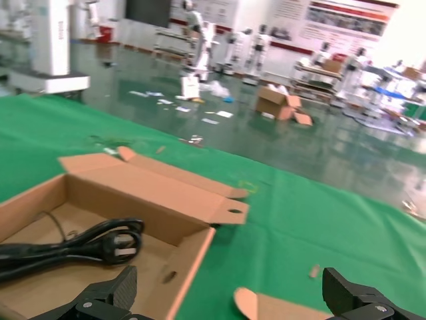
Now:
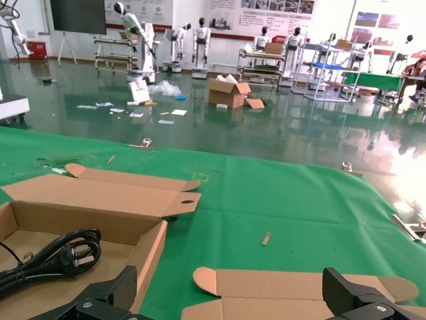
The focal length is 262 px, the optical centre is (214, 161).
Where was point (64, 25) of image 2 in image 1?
[132, 14]
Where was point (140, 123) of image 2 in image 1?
[184, 118]
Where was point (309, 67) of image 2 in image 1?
[367, 91]
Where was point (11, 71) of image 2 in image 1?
[79, 50]
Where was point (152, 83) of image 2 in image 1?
[203, 81]
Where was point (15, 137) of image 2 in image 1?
[75, 111]
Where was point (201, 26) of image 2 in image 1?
[261, 33]
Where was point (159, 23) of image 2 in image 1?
[221, 24]
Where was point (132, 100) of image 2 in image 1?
[181, 94]
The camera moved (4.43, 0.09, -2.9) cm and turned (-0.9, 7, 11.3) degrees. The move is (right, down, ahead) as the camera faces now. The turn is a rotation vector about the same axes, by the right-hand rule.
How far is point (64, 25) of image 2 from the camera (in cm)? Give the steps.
Match in image 1: (132, 14)
Lens distortion: small
With the camera's turn undone = (132, 14) rotated by (0.9, -7, -11.3) degrees = (64, 24)
Parallax in y = 24 - 25 = -1 px, too small to triangulate
Depth ≈ 547.1 cm
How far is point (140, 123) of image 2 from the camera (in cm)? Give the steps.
Match in image 1: (184, 118)
Lens distortion: small
With the camera's turn undone = (184, 118) rotated by (0.9, -7, -11.3) degrees = (142, 123)
Parallax in x = 142 - 140 = 2 px, too small to triangulate
Depth ≈ 321.6 cm
